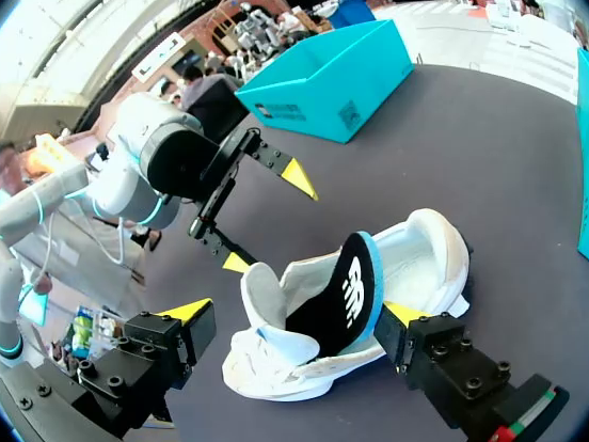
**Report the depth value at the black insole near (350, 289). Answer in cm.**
It's about 12 centimetres away.

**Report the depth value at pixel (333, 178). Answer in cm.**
It's about 36 centimetres away.

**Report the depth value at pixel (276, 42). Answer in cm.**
It's about 328 centimetres away.

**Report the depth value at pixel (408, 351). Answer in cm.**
It's about 7 centimetres away.

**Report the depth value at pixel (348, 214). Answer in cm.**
It's about 31 centimetres away.

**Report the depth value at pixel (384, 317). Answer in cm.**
It's about 10 centimetres away.

